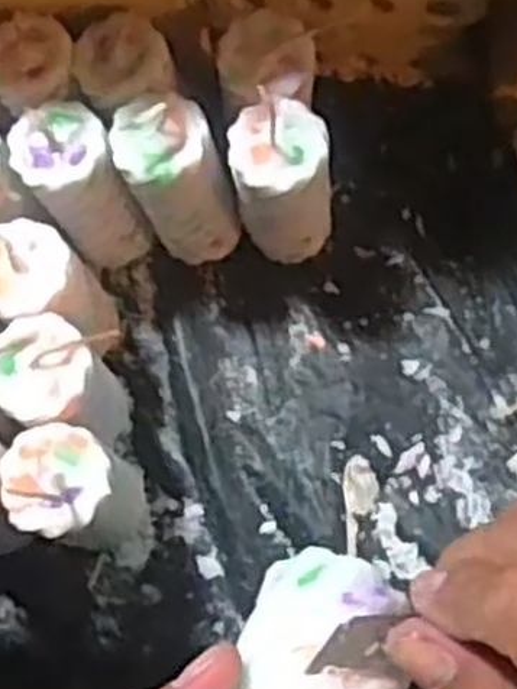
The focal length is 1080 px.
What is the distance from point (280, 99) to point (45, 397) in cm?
19.4

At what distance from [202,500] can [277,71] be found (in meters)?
0.251

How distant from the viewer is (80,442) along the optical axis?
526 millimetres

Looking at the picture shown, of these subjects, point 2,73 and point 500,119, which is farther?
point 500,119

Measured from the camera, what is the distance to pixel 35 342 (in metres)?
0.540

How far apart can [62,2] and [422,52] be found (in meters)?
0.242

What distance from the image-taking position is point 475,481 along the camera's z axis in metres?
0.633

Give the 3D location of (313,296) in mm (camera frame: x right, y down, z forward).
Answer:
(34, -30, 669)

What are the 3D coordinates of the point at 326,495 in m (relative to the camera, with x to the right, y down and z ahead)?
(0.040, 0.086, 0.632)

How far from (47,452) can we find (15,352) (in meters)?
0.052

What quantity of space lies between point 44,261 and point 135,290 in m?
0.132

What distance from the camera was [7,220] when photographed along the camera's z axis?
57.4 centimetres

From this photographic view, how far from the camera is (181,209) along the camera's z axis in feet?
1.960

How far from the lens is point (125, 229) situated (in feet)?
2.149

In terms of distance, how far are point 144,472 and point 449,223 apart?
0.797ft

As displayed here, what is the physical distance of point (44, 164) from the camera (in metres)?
0.565

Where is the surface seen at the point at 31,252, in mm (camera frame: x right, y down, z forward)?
(-116, -47, 554)

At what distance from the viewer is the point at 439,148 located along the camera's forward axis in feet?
2.240

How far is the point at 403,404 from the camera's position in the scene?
64.9 centimetres
